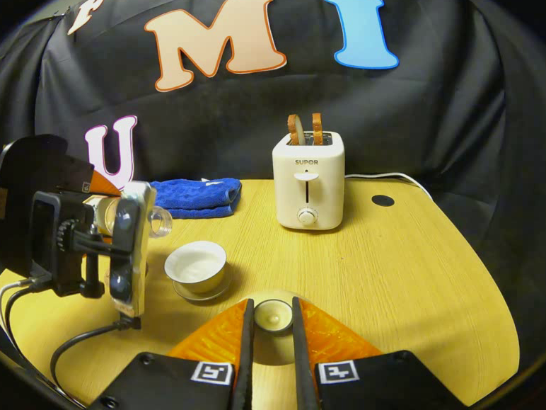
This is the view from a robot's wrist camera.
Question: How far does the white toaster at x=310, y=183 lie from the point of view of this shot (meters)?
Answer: 0.361 m.

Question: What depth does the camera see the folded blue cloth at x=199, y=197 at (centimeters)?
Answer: 51.1 cm.

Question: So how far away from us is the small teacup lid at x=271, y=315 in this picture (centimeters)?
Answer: 13.1 cm.

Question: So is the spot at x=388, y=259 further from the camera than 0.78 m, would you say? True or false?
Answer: False.

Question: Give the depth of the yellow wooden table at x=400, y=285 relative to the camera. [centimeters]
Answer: 26.6 cm.

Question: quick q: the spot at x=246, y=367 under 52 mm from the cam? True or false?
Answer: False.

